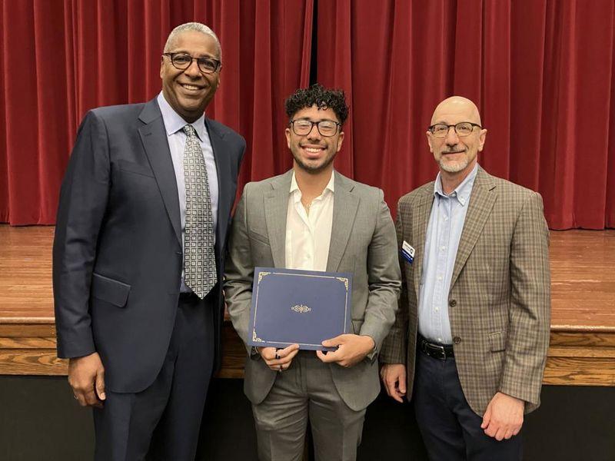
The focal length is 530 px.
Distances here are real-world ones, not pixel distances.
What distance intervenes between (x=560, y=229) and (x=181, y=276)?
3072mm

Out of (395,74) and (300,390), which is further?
(395,74)

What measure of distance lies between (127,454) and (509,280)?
1.07 meters

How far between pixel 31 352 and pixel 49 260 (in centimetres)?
103

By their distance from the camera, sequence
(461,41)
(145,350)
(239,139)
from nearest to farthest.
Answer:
(145,350), (239,139), (461,41)

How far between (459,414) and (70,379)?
1002 mm

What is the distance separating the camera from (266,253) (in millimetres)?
1375

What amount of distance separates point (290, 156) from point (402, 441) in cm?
220

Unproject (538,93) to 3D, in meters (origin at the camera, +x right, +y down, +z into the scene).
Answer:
(1.53, -0.91, 3.51)

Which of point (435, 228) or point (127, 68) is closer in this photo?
point (435, 228)

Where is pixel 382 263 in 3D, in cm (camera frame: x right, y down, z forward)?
(20, 9, 143)

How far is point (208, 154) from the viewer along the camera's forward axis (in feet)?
4.74

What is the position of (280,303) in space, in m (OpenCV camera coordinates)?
(-0.07, 0.18, 1.33)

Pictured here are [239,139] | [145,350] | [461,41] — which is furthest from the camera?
[461,41]

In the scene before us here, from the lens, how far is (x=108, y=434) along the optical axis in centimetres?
133

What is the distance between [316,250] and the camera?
4.57 feet

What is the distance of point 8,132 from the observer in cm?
364

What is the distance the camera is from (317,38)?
3.58 m

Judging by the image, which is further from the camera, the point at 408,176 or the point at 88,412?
the point at 408,176

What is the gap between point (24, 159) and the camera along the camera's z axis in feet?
12.2

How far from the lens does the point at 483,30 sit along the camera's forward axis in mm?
3490

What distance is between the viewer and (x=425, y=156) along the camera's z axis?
11.9 feet

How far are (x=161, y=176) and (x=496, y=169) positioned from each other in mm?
2799
